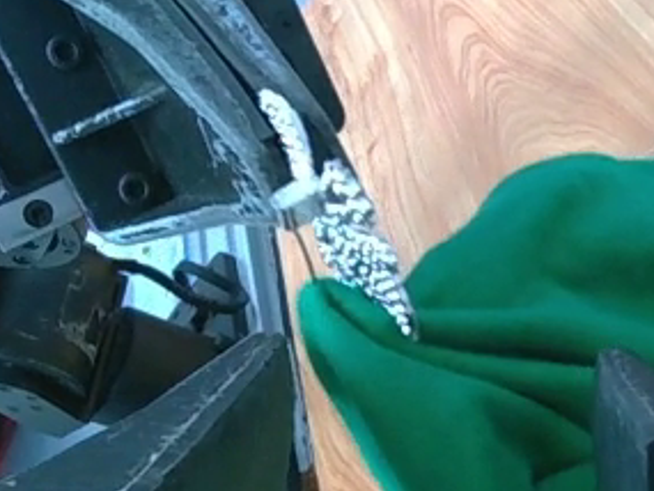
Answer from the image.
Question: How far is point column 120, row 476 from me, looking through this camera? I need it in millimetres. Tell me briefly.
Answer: The estimated depth of point column 120, row 476 from the camera is 95 millimetres.

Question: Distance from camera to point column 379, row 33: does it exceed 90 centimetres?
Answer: no

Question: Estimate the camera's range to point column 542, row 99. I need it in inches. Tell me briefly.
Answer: The camera sees point column 542, row 99 at a depth of 16.5 inches.

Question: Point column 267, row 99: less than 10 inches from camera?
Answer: yes

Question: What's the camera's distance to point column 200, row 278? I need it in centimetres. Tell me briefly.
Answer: The camera is separated from point column 200, row 278 by 61.3 centimetres.

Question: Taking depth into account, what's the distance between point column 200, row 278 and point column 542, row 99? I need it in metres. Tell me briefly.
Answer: Between point column 200, row 278 and point column 542, row 99, the distance is 0.269 metres.

